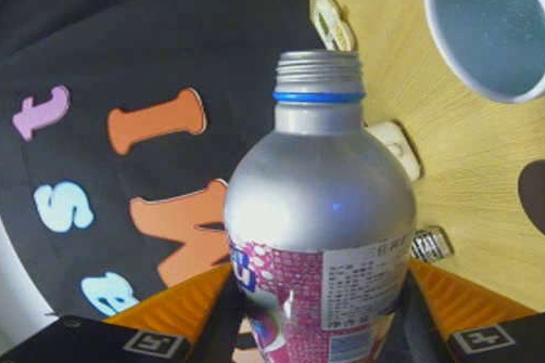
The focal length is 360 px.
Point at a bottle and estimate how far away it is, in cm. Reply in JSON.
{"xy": [320, 194], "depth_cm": 9.3}
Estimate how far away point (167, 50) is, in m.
0.687
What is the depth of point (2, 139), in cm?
68.5
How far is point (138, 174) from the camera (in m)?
0.700
